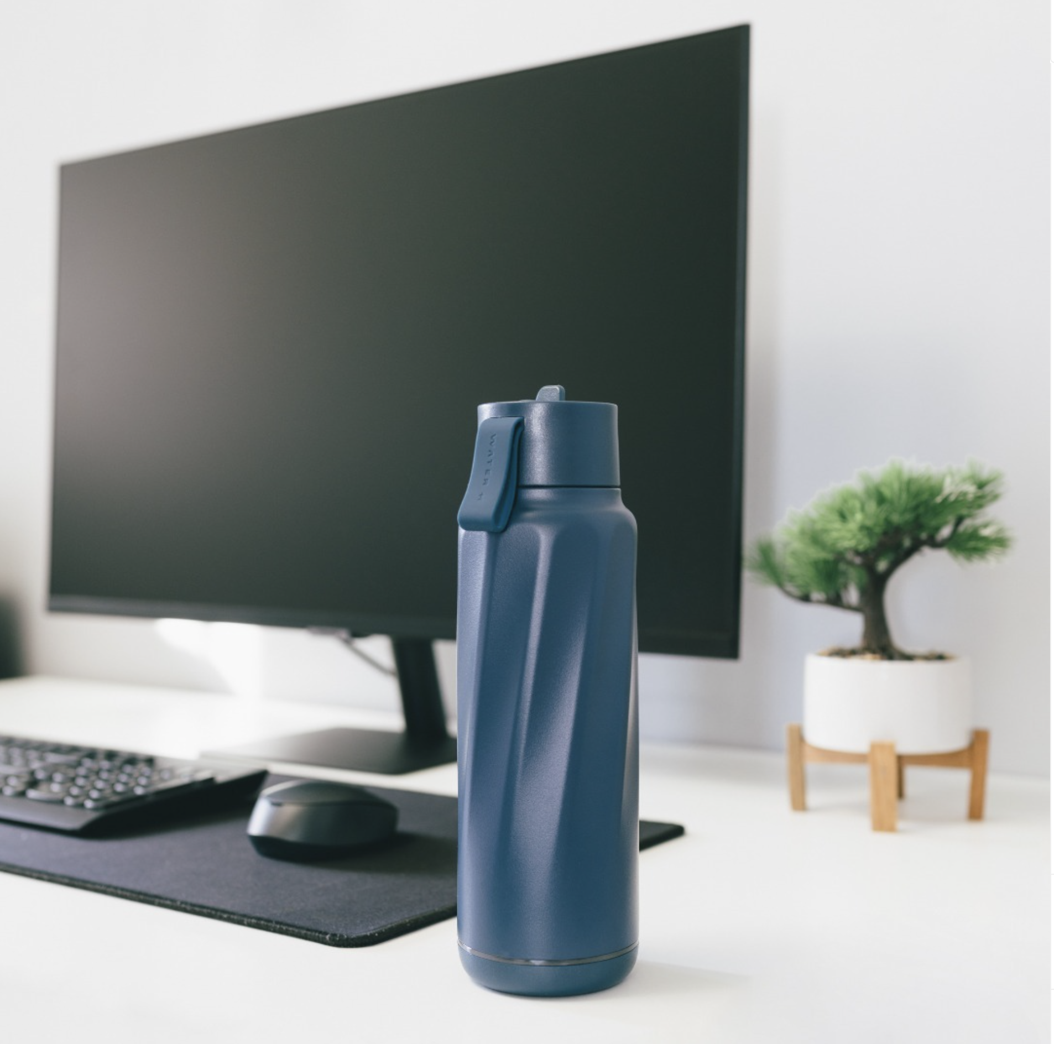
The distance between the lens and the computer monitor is 128.7 cm.
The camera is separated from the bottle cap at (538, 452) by 80.5 cm.
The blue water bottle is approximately 7.9 cm in width.
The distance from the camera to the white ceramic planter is 110.0 cm.
